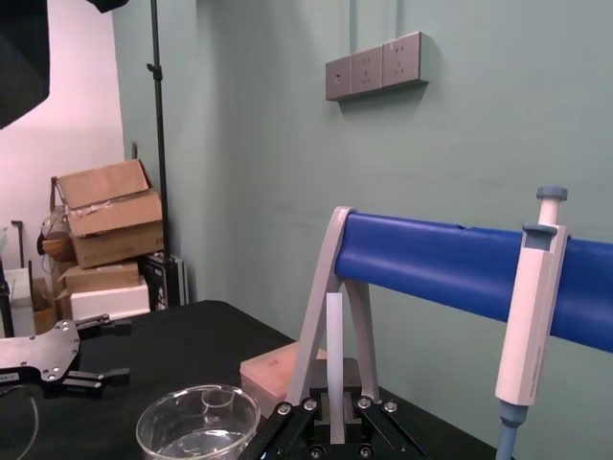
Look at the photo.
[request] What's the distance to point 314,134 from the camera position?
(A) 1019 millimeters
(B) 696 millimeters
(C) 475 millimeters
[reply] A
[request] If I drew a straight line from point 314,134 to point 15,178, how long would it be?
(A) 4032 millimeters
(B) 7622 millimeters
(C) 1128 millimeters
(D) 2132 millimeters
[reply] D
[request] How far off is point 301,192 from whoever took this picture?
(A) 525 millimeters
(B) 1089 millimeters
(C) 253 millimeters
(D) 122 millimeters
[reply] B
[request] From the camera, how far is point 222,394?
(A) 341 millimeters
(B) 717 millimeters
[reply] A
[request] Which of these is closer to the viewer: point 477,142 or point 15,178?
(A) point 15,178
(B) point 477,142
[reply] B
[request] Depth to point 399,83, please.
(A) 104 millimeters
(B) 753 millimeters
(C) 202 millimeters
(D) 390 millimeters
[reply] B
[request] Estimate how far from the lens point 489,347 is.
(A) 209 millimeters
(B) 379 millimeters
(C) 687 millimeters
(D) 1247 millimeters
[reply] C
